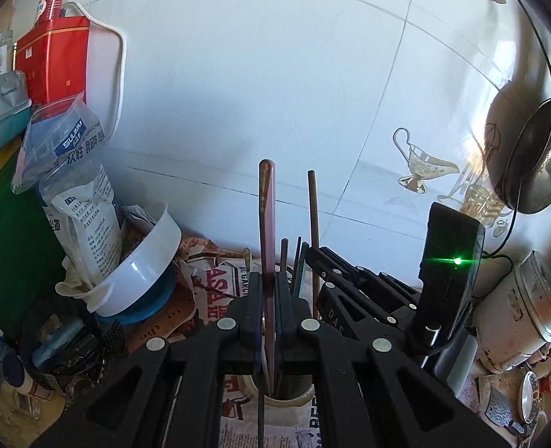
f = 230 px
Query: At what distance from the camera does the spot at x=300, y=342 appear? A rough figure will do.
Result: Maybe 7 centimeters.
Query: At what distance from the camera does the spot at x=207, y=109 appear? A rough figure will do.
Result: Maybe 25 centimeters.
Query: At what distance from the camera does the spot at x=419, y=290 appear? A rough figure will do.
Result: Maybe 43 centimeters.
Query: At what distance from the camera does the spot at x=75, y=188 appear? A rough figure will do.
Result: Maybe 18 centimeters.
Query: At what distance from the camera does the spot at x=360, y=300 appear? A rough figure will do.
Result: Maybe 14 centimeters.
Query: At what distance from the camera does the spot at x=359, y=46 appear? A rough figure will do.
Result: Maybe 19 centimeters.
